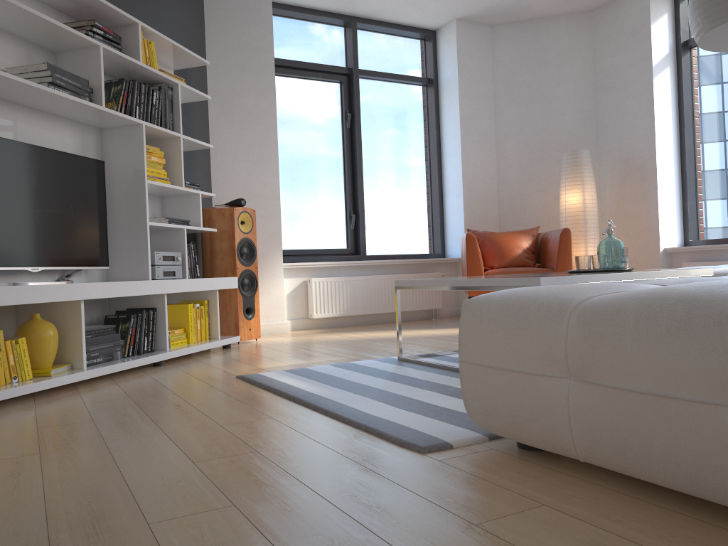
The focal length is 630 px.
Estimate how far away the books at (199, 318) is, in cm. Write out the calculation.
Edge pixels: (198, 300), (197, 342)
True size ≈ 28.4 cm
Apparent size = sqrt((198 - 197)^2 + (342 - 300)^2) = 42 px
Depth = focal length * true size / apparent size = 630 * 28.4 / 42 = 426.0 cm
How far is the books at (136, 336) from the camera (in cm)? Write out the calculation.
Edge pixels: (133, 309), (133, 355)
True size ≈ 26.9 cm
Apparent size = 355 - 309 = 46 px
Depth = focal length * true size / apparent size = 630 * 26.9 / 46 = 368.4 cm
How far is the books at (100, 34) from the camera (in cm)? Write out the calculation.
Edge pixels: (73, 27), (121, 43)
True size ≈ 28.4 cm
Apparent size = sqrt((121 - 73)^2 + (43 - 27)^2) = 51 px
Depth = focal length * true size / apparent size = 630 * 28.4 / 51 = 350.8 cm
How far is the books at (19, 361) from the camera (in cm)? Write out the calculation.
Edge pixels: (15, 337), (22, 381)
True size ≈ 19.7 cm
Apparent size = sqrt((22 - 15)^2 + (381 - 337)^2) = 45 px
Depth = focal length * true size / apparent size = 630 * 19.7 / 45 = 275.8 cm
